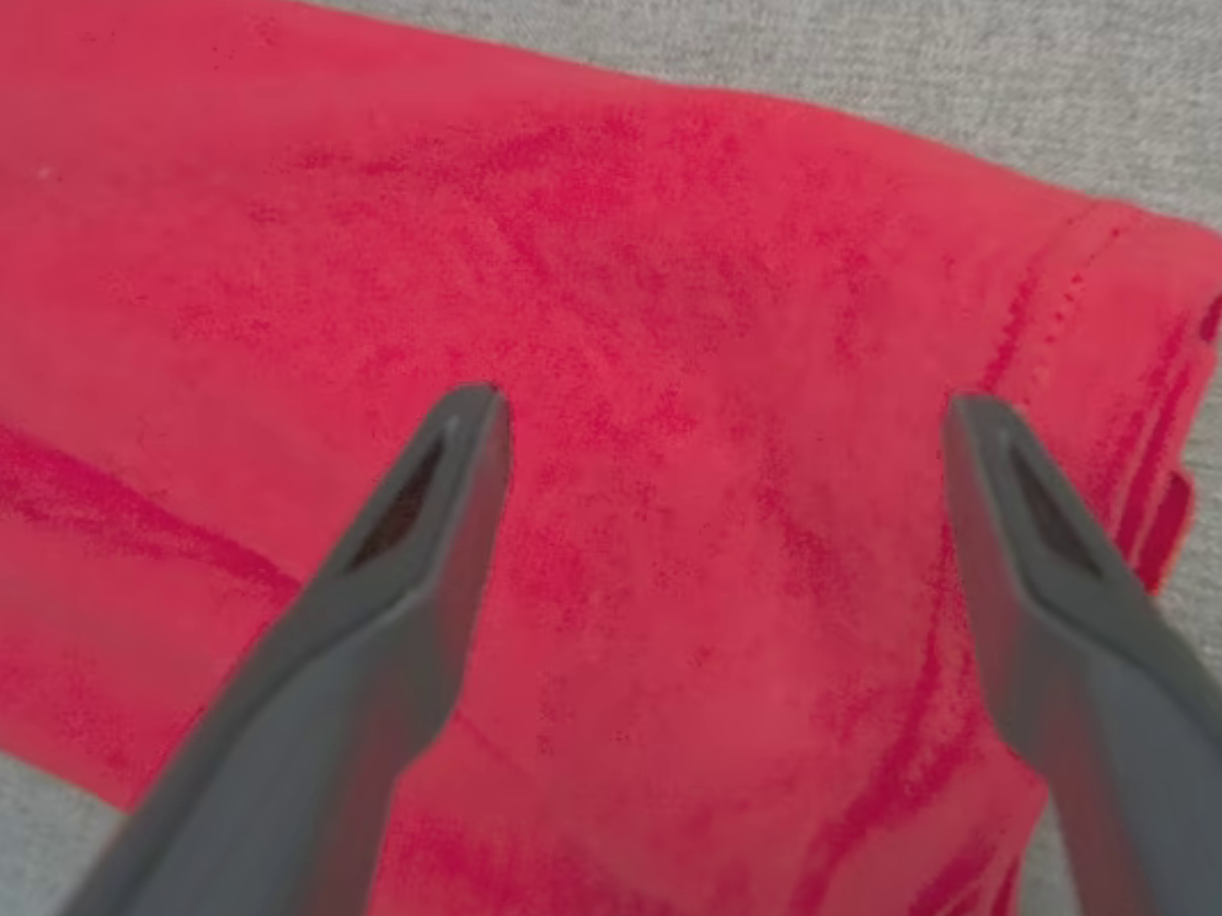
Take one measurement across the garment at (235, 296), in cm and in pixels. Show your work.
Physical span ≈ 13.2 cm
Edges: (83, 785), (326, 9)
Apparent span = √((326 − 83)² + (785 − 9)²) = 813 px
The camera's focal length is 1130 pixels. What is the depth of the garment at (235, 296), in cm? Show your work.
Depth = focal length × physical span / apparent span = 1130 × 13.2 / 813 = 18.3 cm
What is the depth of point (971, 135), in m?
0.16
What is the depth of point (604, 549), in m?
0.15
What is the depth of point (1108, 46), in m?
0.16
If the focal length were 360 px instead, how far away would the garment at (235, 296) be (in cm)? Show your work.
Depth = focal length × physical span / apparent span = 360 × 13.2 / 813 = 5.8 cm
